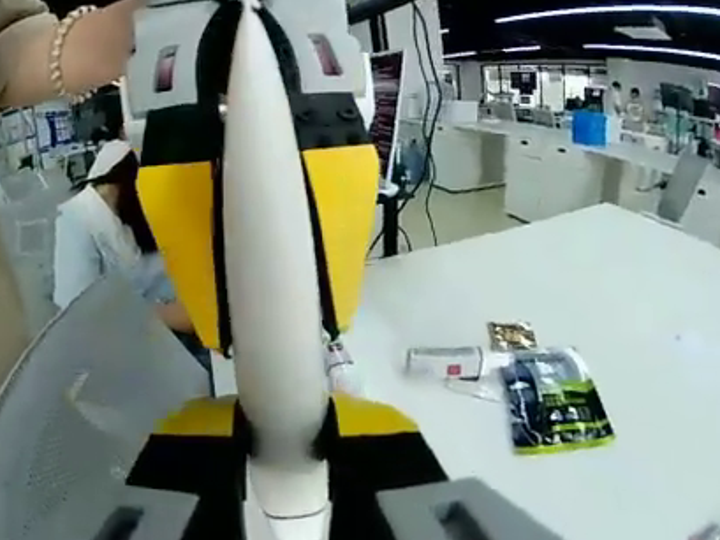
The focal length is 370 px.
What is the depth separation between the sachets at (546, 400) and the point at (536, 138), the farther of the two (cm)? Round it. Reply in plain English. Roughly 222 cm.
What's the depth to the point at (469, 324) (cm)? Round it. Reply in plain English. 49 cm.
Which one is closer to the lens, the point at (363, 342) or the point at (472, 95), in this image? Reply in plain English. The point at (363, 342) is closer.
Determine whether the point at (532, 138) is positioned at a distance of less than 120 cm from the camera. No
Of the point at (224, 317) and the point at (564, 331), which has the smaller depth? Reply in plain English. The point at (224, 317) is the nearer one.
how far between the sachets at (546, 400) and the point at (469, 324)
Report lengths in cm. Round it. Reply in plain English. My estimate is 17 cm.
